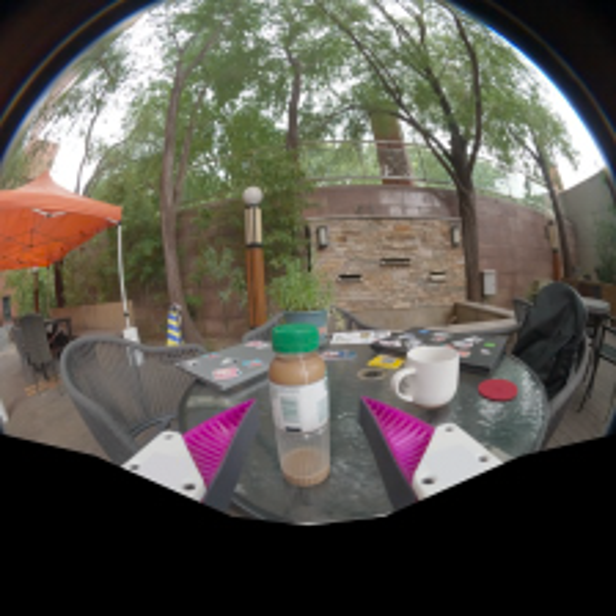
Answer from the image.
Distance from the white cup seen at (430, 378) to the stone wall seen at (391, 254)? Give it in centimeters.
357.2

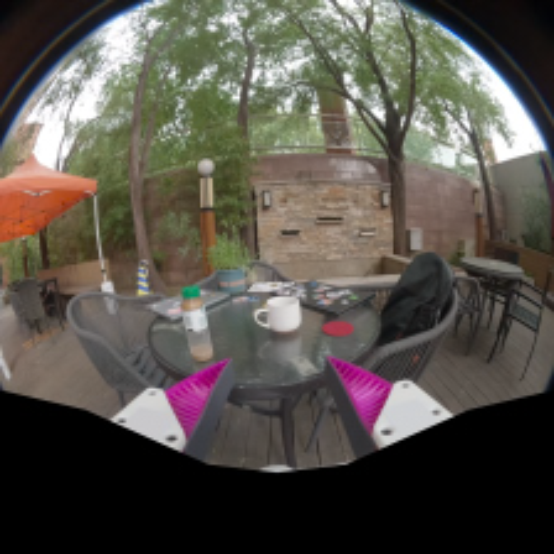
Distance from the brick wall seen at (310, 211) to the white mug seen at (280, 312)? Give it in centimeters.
351.6

